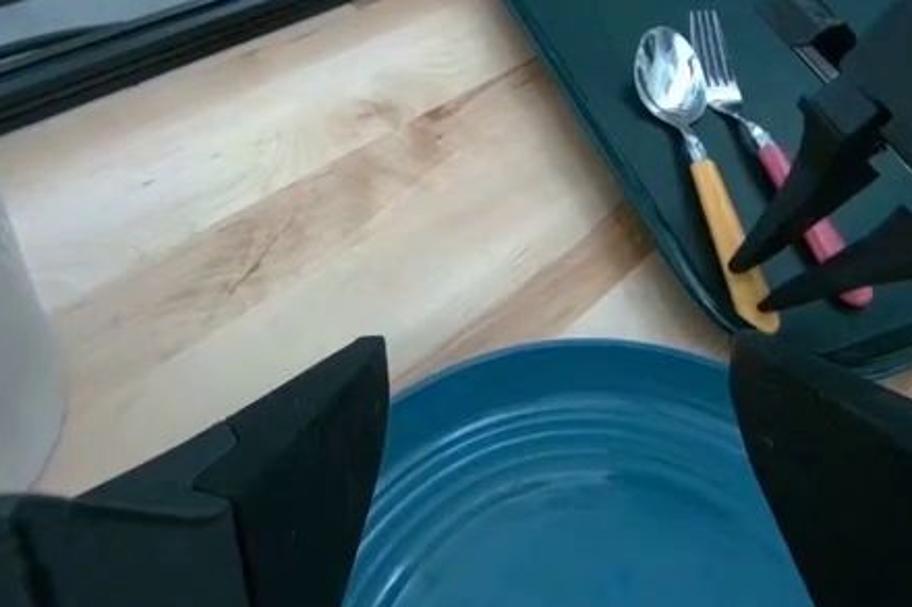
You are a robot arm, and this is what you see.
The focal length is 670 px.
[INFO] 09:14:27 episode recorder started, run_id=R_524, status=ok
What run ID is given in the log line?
R_524
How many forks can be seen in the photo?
One fork
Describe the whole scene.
A blue plate with ridged rings sits on a light wooden surface between two black gripper fingers. At the upper right, a dark green tray holds a spoon with a yellow-orange handle and a fork with a pinkish-red handle, with another pair of black pointed fingers reaching over them. Part of a whitish object is at the left edge, and a dark-edged object is in the upper left corner.
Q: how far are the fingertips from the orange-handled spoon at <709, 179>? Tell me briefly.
Looks like 10.3 in.
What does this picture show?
It shows a wooden tabletop with a round blue plate, a dark tray holding a spoon and a fork, and black gripper parts in view.
